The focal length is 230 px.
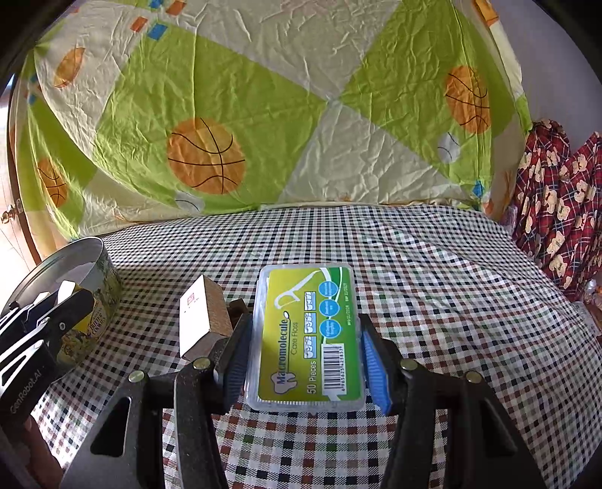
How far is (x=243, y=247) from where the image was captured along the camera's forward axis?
0.334 metres

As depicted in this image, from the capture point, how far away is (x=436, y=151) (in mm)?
372

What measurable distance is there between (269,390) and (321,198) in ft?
1.313

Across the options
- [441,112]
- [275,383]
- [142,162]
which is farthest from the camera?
[142,162]

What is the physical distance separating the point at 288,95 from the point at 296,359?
39.3 cm

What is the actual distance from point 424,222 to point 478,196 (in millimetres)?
200

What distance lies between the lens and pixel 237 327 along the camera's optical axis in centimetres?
9.7

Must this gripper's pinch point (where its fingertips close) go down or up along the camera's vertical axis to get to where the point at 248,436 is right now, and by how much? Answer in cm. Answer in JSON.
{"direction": "down", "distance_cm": 8.1}

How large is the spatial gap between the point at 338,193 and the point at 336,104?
0.567 feet

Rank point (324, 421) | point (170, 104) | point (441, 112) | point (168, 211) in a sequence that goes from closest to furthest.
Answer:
point (324, 421)
point (170, 104)
point (441, 112)
point (168, 211)

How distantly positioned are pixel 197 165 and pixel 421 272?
0.410 metres

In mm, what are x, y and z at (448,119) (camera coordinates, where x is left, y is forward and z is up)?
(-290, 333, 281)

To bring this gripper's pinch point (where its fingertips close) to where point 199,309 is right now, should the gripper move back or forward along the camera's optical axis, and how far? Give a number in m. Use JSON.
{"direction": "forward", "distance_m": 0.045}

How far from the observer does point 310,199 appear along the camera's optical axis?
44.0 centimetres

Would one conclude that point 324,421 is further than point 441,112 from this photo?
No

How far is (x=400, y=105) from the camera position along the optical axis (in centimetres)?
32.9

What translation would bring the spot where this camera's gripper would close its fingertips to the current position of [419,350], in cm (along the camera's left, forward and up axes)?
(-9.7, 4.0, -4.1)

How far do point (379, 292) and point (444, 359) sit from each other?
10.1 centimetres

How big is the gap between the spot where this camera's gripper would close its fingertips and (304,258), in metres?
0.173

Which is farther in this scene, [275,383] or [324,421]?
[324,421]

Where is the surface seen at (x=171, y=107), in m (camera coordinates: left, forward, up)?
(0.241, 0.301, 0.277)

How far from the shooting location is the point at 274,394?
3.21 inches

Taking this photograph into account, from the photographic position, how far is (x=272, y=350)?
9.4cm

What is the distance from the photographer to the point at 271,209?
0.453 metres

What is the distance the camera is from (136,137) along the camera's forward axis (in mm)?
319

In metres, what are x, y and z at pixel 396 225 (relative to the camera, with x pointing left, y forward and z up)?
(-0.154, 0.363, 0.057)
